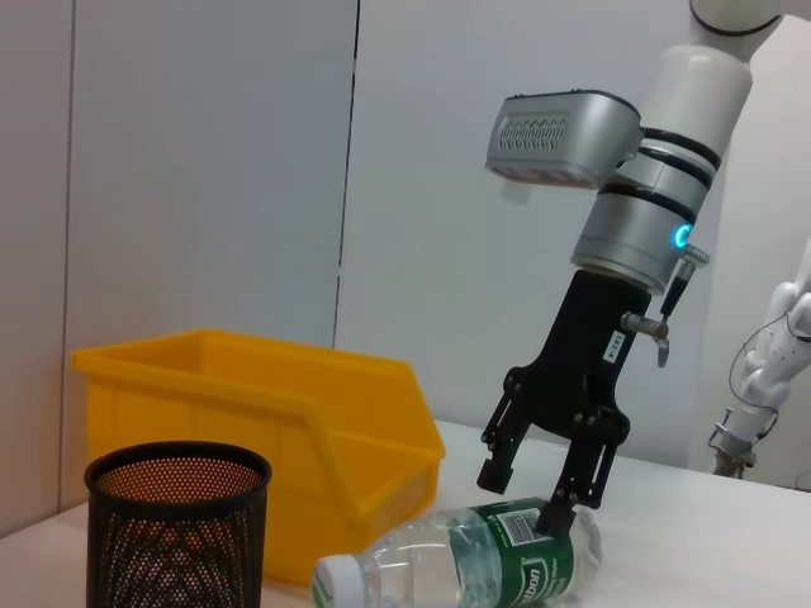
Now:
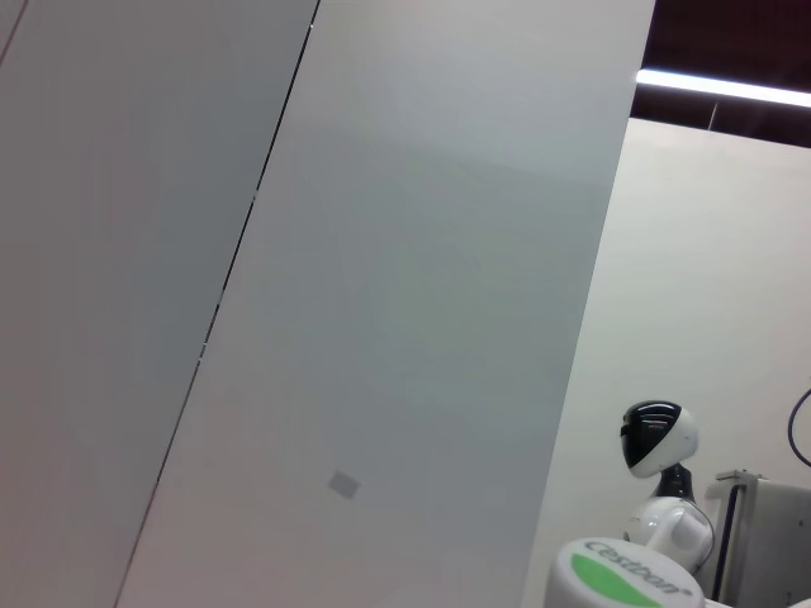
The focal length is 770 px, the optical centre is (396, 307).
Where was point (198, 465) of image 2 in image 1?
[375, 199]
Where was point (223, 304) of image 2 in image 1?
[361, 36]
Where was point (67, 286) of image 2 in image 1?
[212, 39]
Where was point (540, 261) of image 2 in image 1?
out of view
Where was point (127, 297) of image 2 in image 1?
[268, 41]
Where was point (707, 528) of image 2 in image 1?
out of view
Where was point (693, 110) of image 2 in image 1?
out of view
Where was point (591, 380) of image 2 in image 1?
[775, 53]
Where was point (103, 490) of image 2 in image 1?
[298, 233]
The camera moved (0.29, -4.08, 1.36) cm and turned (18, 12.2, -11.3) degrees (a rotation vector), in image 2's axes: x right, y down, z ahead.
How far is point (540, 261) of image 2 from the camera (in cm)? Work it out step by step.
Same point in image 1: out of view, so can't triangulate
Depth by eye ≈ 83.4 cm
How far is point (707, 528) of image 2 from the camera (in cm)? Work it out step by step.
Same point in image 1: out of view, so can't triangulate
Depth by eye ≈ 175.8 cm
